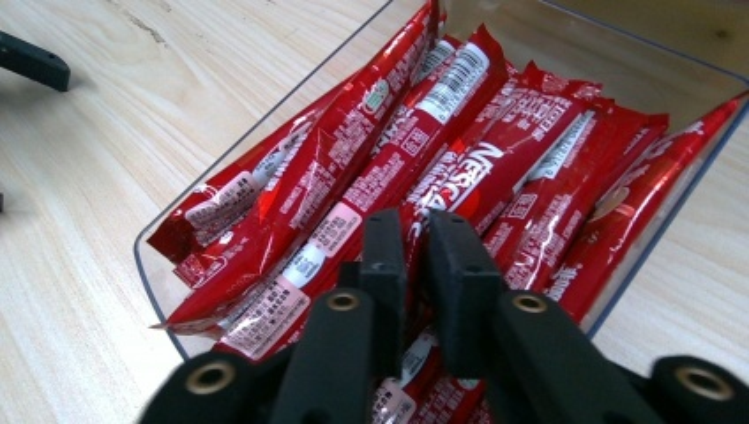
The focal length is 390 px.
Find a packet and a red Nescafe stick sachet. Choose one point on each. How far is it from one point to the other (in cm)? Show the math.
Packet: at (446, 106), depth ~ 13.6 cm
Red Nescafe stick sachet: at (627, 207), depth ~ 10.4 cm
Difference across the image ~ 5.7 cm
Depth difference = 13.6 - 10.4 = 3.2 cm
Total distance = sqrt(difference across the image**2 + depth difference**2) = sqrt(5.7**2 + 3.2**2) = 6.5 cm
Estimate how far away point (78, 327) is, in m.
0.175
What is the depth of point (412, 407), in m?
0.091
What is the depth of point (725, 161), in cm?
19.5
